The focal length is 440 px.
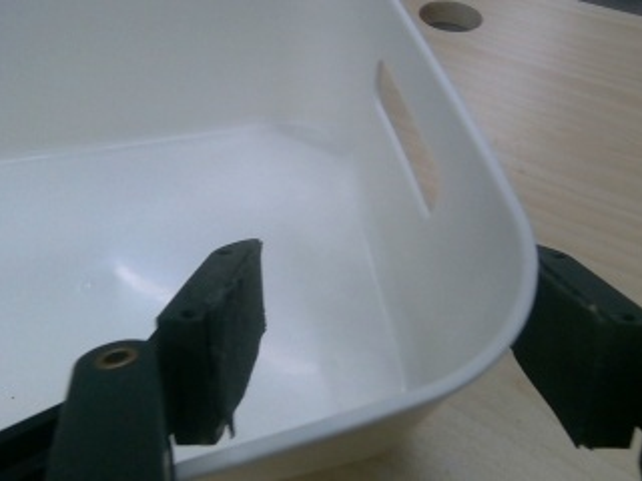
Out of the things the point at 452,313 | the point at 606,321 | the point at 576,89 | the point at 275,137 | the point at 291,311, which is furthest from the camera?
the point at 576,89

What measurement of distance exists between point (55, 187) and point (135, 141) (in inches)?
1.84

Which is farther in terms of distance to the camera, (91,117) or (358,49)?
(91,117)

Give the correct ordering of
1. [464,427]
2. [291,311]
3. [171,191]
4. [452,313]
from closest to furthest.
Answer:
1. [452,313]
2. [464,427]
3. [291,311]
4. [171,191]

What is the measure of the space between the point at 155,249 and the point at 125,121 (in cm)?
8.3

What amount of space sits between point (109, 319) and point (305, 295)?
82 millimetres

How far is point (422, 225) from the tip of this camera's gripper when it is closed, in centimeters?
5.8

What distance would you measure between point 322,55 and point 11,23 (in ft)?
0.481

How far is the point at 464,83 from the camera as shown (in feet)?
0.943

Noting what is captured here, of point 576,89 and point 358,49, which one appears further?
point 576,89

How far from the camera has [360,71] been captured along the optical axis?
8.14 inches

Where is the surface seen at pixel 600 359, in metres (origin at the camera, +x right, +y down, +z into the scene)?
(0.044, 0.019, 0.066)

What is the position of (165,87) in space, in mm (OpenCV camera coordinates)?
(-82, -82, 236)

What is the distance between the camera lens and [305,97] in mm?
246

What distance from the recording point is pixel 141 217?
0.217 m

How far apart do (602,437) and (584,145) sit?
0.227 m

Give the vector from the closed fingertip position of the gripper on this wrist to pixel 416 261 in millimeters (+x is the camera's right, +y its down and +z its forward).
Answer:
(23, 2, 58)

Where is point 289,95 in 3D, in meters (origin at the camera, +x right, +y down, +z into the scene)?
(-0.017, -0.082, 0.247)

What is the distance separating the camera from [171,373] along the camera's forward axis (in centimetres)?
7.0

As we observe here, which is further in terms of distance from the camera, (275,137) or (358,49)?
(275,137)

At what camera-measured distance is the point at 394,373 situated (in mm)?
168

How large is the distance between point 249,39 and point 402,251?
0.139 meters

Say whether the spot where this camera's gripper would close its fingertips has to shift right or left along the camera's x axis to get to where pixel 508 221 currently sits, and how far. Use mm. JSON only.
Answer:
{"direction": "right", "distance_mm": 24}

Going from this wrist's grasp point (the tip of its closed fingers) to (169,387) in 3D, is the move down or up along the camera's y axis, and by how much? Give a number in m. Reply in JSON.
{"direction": "down", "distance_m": 0.017}

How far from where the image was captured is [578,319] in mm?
70

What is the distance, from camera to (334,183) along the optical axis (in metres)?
0.227

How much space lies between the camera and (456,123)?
0.366 ft
